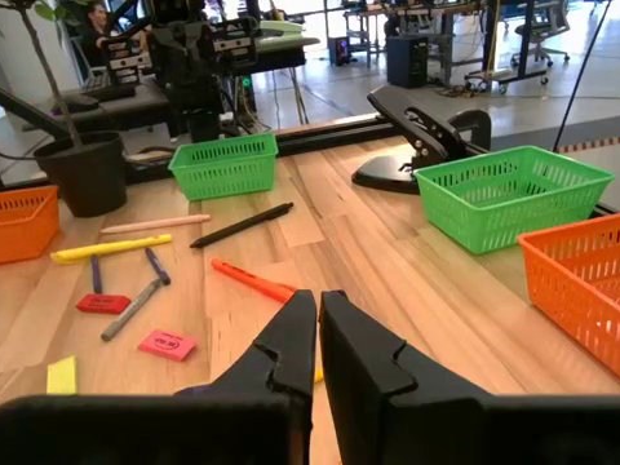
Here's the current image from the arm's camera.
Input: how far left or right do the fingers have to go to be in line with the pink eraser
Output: Left: 10.1 cm.
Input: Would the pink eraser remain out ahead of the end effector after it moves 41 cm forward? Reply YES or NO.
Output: NO.
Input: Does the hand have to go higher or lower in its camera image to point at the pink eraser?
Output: Down.
